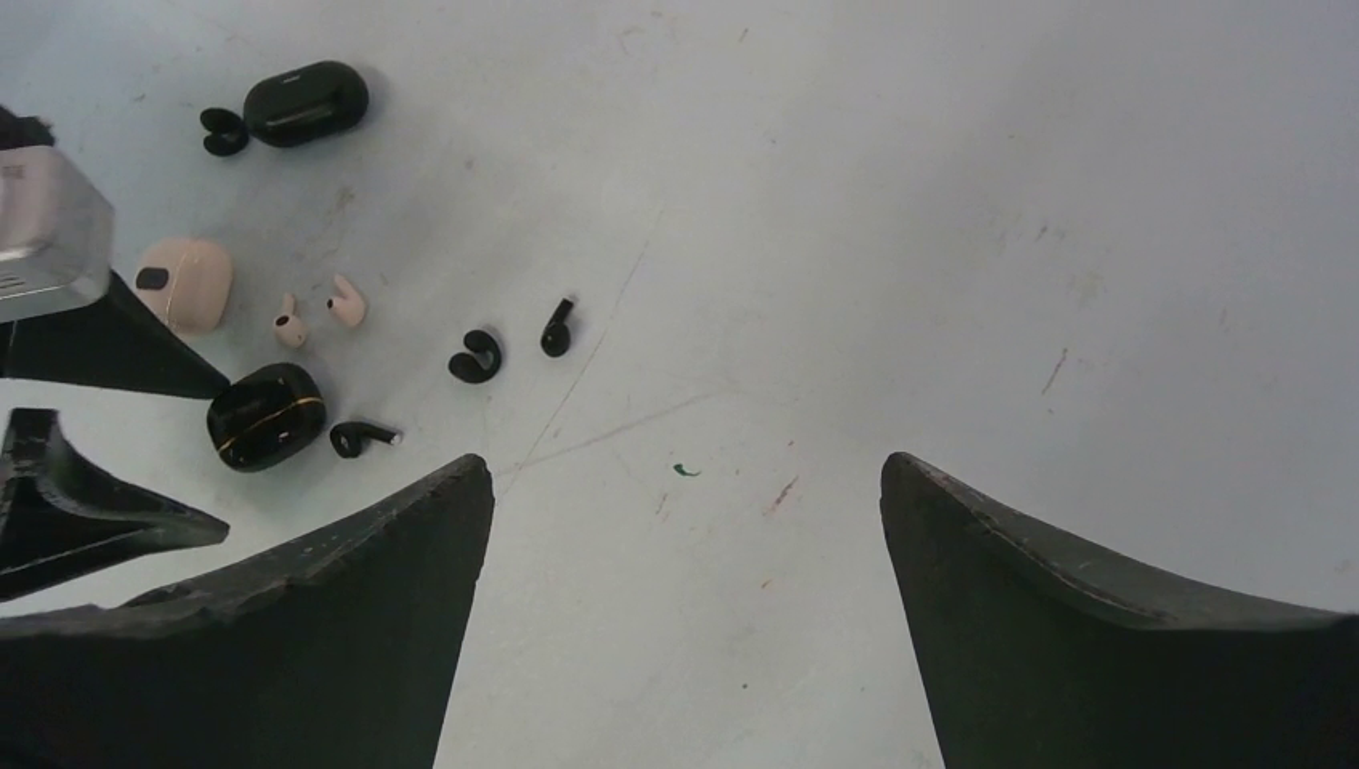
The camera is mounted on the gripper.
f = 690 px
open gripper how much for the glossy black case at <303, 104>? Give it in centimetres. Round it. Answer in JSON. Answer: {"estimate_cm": 4}
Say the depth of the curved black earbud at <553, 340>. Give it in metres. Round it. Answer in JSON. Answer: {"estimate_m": 0.34}
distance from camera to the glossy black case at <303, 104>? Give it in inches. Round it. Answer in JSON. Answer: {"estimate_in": 14}
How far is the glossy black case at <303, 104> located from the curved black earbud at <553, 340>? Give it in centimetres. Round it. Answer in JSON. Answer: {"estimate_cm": 19}
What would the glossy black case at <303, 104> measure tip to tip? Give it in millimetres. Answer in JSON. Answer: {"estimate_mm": 67}
